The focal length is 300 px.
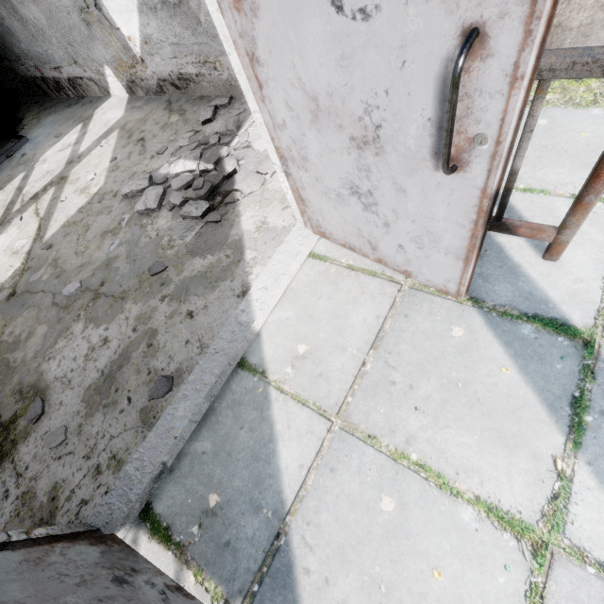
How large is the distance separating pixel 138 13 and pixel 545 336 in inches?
219

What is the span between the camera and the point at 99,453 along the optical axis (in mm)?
1950

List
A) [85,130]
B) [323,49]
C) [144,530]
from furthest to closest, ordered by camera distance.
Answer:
[85,130] > [144,530] > [323,49]

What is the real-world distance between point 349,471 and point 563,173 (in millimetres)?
2452

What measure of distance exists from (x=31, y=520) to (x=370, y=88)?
296 centimetres

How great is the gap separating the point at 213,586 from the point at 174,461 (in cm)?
67

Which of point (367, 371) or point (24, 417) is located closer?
point (367, 371)

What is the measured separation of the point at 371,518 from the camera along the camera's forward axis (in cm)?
146

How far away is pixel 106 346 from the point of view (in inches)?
95.1

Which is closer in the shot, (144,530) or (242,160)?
(144,530)

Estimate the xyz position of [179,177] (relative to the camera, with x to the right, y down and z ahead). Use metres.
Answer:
(-1.27, -1.29, 3.13)

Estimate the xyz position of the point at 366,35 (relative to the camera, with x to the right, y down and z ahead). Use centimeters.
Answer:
(21, -87, 98)

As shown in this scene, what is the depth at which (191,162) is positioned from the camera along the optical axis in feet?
10.9

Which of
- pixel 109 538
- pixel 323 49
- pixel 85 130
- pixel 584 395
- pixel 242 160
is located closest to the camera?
pixel 323 49

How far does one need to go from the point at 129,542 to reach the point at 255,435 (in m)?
0.91

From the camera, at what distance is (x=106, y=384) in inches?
87.4

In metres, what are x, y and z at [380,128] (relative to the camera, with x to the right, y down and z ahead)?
(0.32, -0.70, 1.22)

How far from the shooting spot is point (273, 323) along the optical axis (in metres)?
2.19

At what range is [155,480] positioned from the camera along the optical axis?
181cm

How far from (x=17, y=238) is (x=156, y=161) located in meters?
2.02

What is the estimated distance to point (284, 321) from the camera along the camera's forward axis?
217 centimetres

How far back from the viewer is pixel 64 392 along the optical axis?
2301 mm

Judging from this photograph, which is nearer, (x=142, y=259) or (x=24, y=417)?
(x=24, y=417)
